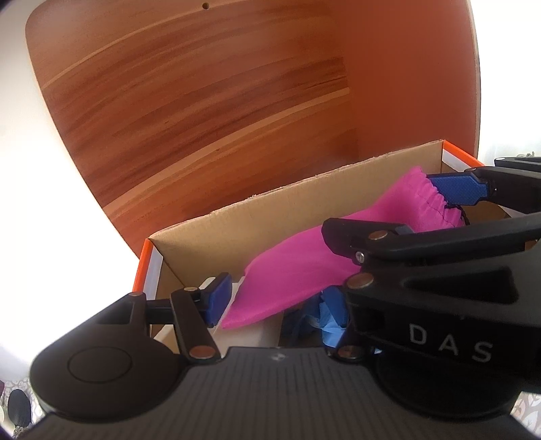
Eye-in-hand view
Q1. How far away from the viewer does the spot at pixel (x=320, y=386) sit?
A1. about 5.2 cm

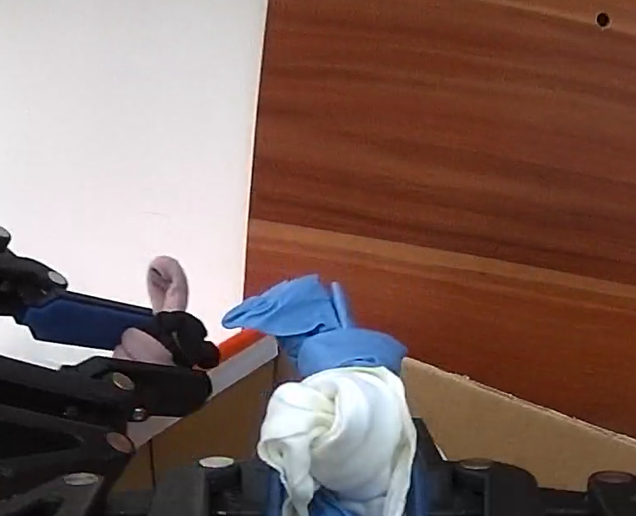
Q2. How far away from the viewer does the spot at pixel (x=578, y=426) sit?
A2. about 23.5 cm

